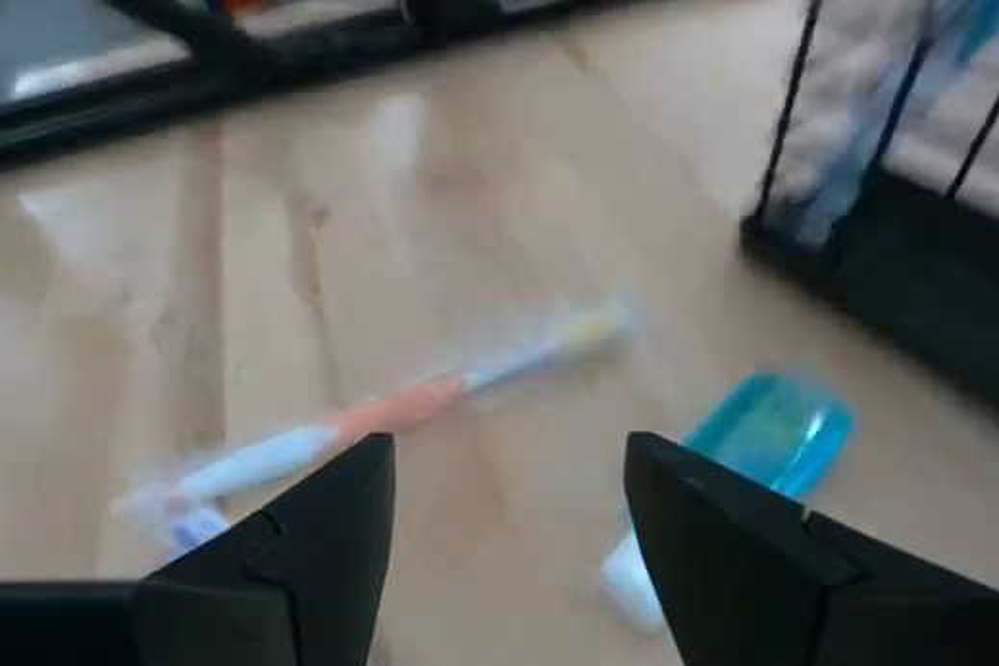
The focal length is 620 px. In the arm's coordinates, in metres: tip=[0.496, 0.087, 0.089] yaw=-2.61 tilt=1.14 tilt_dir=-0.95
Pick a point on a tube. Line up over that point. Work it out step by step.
Tube: pixel (757, 453)
Where the gripper would land: (549, 642)
Error right in the picture: about 0.068 m
Error up in the picture: about 0.045 m
Picture right, in the arm's axes = (cos(yaw), sin(yaw)) = (cos(-2.61), sin(-2.61)) = (-0.862, -0.507)
Picture up, in the arm's axes = (-sin(yaw), cos(yaw)) = (0.507, -0.862)
Move = error right * picture right + error up * picture up = 0.068 * (-0.862, -0.507) + 0.045 * (0.507, -0.862) = (-0.036, -0.073) m
Goal = tip + move = (0.496, 0.087) + (-0.036, -0.073) = (0.460, 0.014) m
Length of the move = sqrt((-0.036)^2 + (-0.073)^2) = 0.081 m
Lined up already (within 0.02 m)? 0.081 >= 0.02, so no
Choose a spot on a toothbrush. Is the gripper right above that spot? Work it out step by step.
Toothbrush: pixel (387, 416)
Where the gripper would land: (549, 642)
Error right in the picture: about -0.052 m
Error up in the picture: about 0.082 m
Picture right, in the arm's axes = (cos(yaw), sin(yaw)) = (cos(-2.61), sin(-2.61)) = (-0.862, -0.507)
Picture up, in the arm's axes = (-sin(yaw), cos(yaw)) = (0.507, -0.862)
Move = error right * picture right + error up * picture up = -0.052 * (-0.862, -0.507) + 0.082 * (0.507, -0.862) = (0.086, -0.044) m
Goal = tip + move = (0.496, 0.087) + (0.086, -0.044) = (0.582, 0.043) m
Length of the move = sqrt(0.086^2 + (-0.044)^2) = 0.097 m
Lined up (within 0.02 m)? 0.097 >= 0.02, so no
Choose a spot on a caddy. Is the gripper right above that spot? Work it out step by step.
Caddy: pixel (930, 212)
Where the gripper would land: (549, 642)
Error right in the picture: about 0.172 m
Error up in the picture: about 0.153 m
Picture right, in the arm's axes = (cos(yaw), sin(yaw)) = (cos(-2.61), sin(-2.61)) = (-0.862, -0.507)
Picture up, in the arm's axes = (-sin(yaw), cos(yaw)) = (0.507, -0.862)
Move = error right * picture right + error up * picture up = 0.172 * (-0.862, -0.507) + 0.153 * (0.507, -0.862) = (-0.071, -0.219) m
Goal = tip + move = (0.496, 0.087) + (-0.071, -0.219) = (0.425, -0.132) m
Length of the move = sqrt((-0.071)^2 + (-0.219)^2) = 0.230 m
Lined up (within 0.02 m)? 0.230 >= 0.02, so no
